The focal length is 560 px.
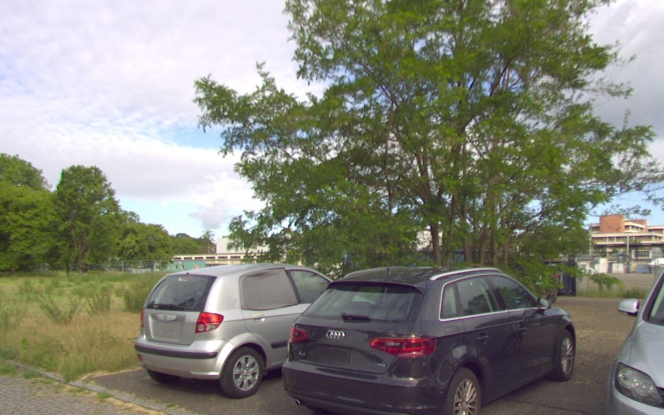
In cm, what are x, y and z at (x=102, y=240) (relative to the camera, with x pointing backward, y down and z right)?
(-5568, 320, -2259)

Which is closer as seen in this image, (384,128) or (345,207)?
(345,207)

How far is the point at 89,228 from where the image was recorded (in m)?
54.7

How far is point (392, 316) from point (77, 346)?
6.47 metres

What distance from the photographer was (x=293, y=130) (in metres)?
11.5

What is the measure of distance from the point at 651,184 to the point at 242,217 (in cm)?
994

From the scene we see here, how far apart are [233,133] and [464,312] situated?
773 cm

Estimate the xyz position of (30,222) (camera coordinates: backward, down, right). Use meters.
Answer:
(-59.58, 1.57, -31.55)

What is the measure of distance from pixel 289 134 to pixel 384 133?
75.1 inches

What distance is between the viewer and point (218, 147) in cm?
1068

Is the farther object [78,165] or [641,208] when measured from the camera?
[78,165]

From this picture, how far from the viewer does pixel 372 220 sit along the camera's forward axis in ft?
32.3

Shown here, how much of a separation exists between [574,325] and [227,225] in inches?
277

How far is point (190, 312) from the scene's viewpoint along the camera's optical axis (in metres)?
6.28

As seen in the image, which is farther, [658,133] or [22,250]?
[22,250]

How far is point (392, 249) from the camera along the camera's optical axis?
11.4 m

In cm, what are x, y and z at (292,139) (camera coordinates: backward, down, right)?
(-1100, -126, -76)

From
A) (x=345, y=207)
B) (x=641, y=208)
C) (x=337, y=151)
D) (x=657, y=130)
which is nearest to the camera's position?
(x=345, y=207)

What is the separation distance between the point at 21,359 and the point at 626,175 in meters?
14.0

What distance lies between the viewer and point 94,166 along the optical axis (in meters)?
59.1

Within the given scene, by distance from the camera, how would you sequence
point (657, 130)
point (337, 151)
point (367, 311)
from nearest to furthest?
point (367, 311)
point (657, 130)
point (337, 151)

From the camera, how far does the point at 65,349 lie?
8.84m

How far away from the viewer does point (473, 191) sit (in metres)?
11.2
